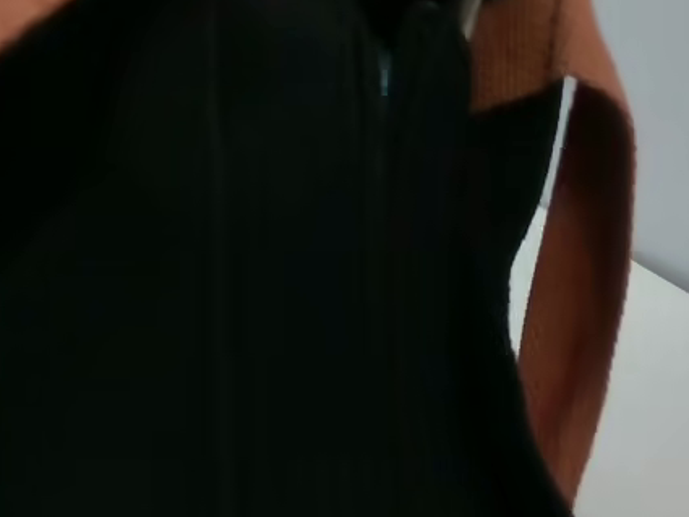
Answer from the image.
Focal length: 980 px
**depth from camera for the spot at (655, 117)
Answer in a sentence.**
Seen from the camera, the spot at (655, 117) lies at a depth of 57.1 centimetres.

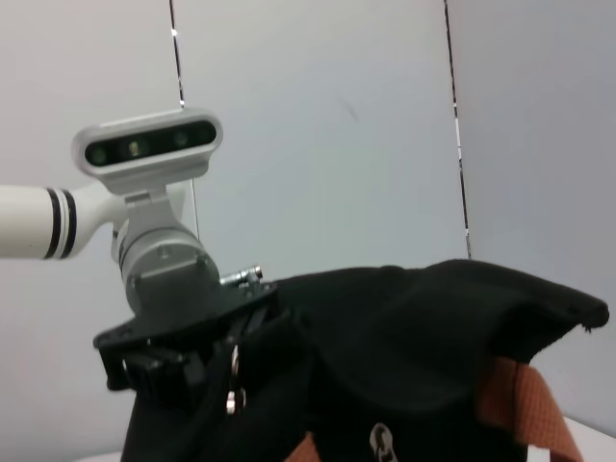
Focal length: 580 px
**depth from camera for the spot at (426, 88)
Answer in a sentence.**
Seen from the camera, the spot at (426, 88) lies at a depth of 86.4 centimetres.

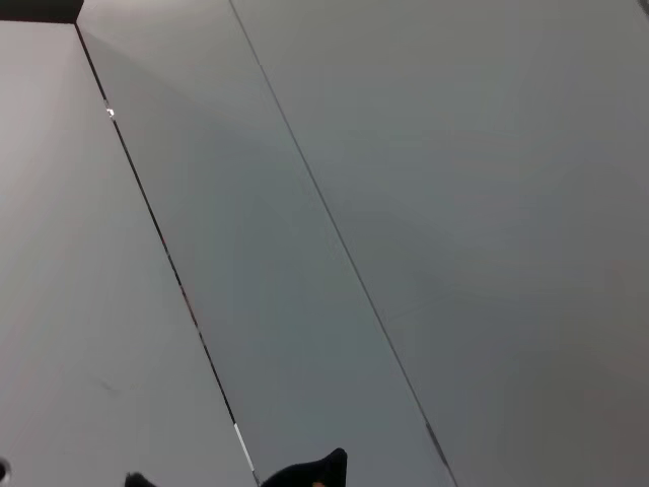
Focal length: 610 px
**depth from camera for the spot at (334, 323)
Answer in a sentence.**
Seen from the camera, the spot at (334, 323) lies at a depth of 76.7 centimetres.

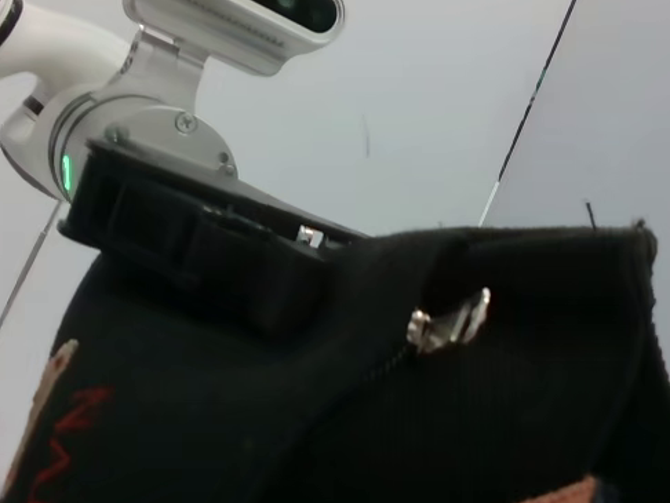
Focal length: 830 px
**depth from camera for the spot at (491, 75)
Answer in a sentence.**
Seen from the camera, the spot at (491, 75) lies at a depth of 89.1 centimetres.

